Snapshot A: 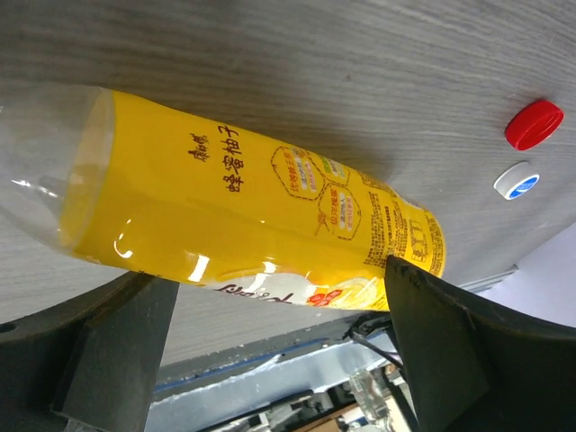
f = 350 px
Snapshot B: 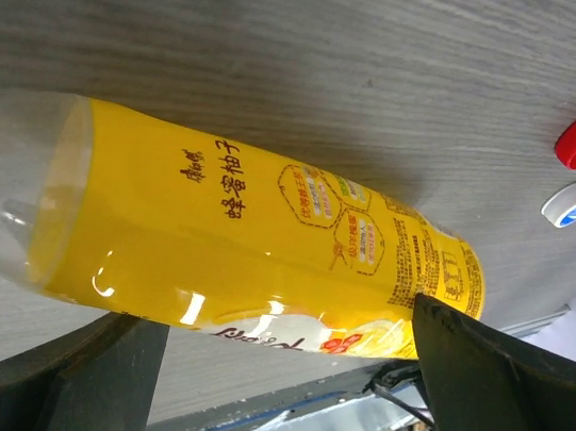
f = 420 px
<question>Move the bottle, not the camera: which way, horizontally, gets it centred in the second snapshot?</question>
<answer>right</answer>
